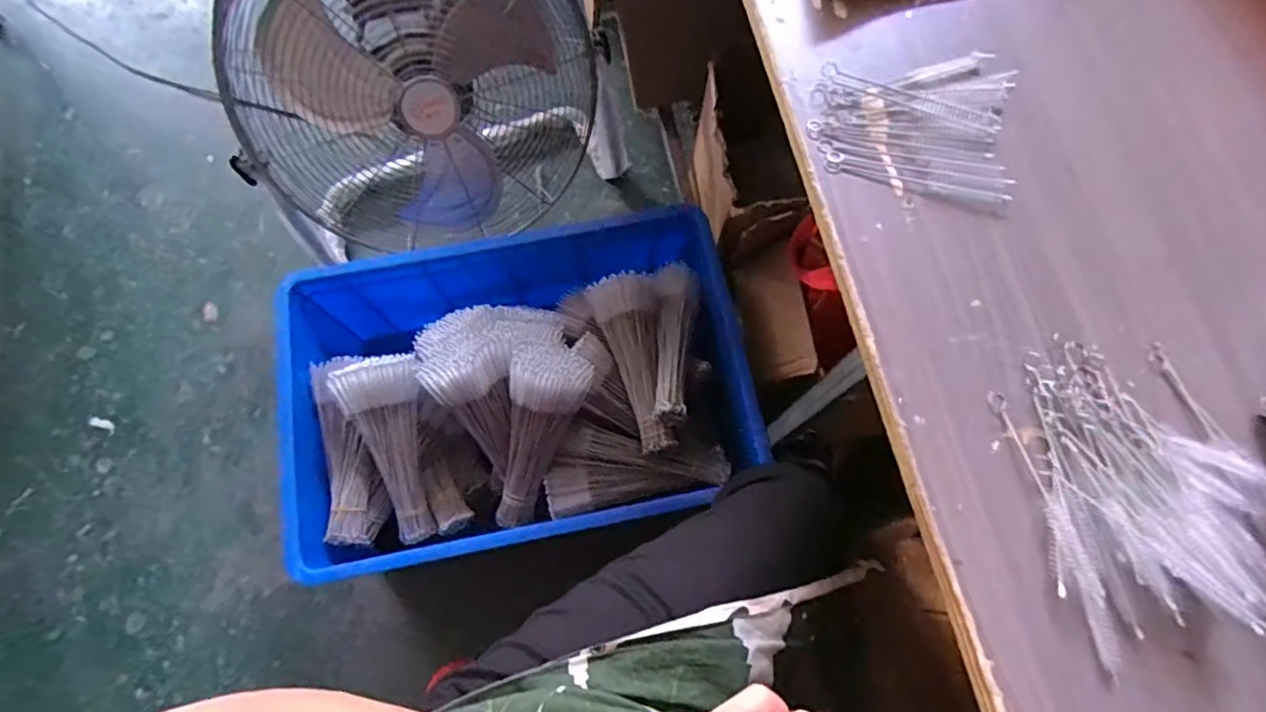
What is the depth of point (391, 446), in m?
0.798
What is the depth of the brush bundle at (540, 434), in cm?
80.2
